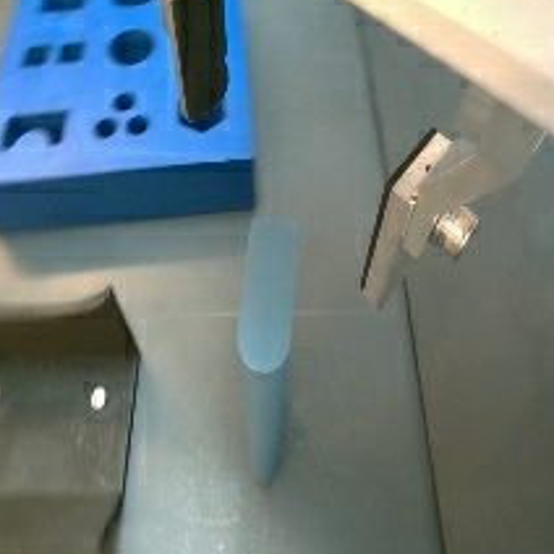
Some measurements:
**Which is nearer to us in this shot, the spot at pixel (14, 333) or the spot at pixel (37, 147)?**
spot at pixel (14, 333)

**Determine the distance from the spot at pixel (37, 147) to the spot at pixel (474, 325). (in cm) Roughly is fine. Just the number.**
34

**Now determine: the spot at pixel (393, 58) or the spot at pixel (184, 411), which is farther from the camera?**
spot at pixel (393, 58)

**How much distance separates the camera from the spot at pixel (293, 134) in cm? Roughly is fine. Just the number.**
40

